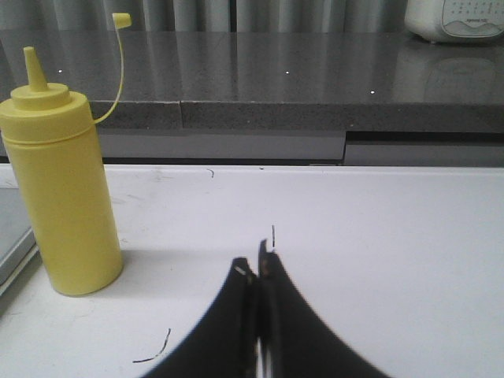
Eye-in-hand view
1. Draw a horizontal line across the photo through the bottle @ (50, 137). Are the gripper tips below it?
yes
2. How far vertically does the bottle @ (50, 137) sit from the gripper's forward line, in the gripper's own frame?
0.4 cm up
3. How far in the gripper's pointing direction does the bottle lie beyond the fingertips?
approximately 16.4 cm
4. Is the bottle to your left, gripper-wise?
yes
